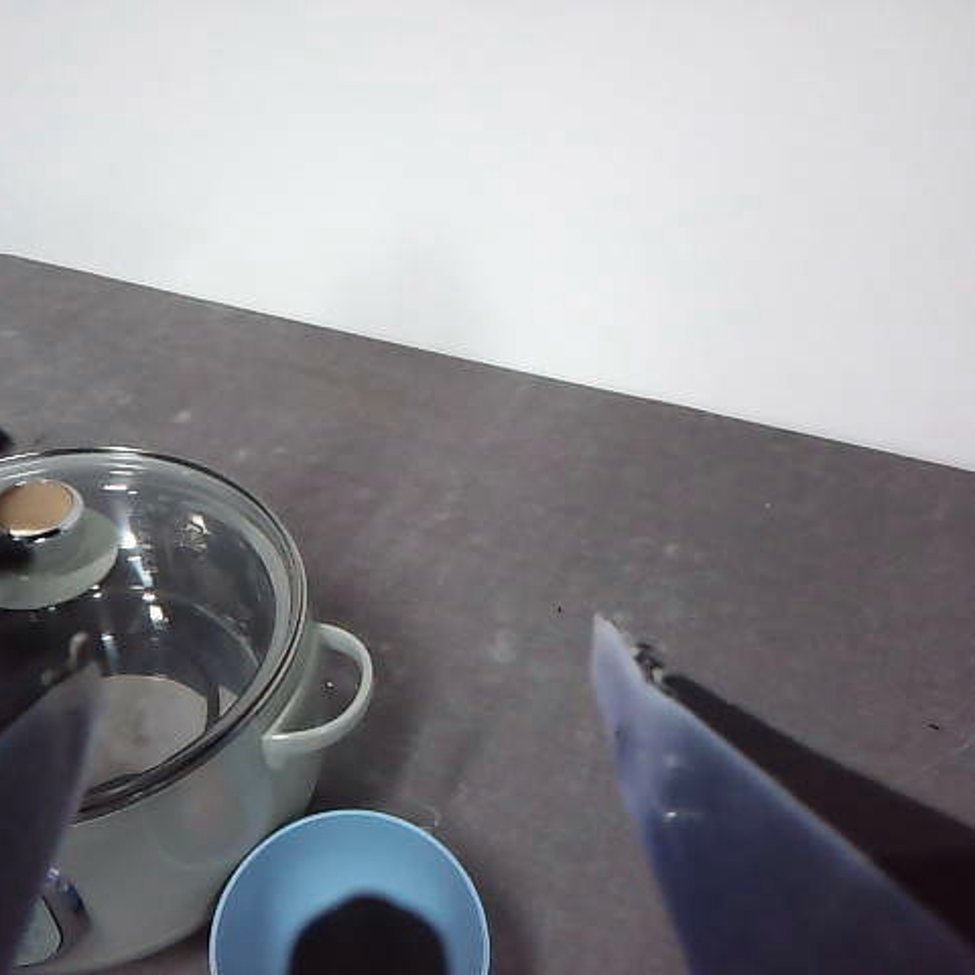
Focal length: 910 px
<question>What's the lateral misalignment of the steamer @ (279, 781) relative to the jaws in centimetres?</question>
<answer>Left 3.3 centimetres.</answer>
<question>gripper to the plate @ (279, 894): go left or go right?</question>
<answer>Left.</answer>
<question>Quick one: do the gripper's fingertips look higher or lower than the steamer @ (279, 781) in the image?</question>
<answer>Higher.</answer>
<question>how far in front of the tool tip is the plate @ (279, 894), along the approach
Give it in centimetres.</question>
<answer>Approx. 21.6 centimetres.</answer>
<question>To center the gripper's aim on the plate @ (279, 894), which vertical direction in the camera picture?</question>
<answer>Down.</answer>
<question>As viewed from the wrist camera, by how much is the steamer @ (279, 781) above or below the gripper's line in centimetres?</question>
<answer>Down 20.5 centimetres.</answer>
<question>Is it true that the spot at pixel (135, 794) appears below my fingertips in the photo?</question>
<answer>Yes.</answer>
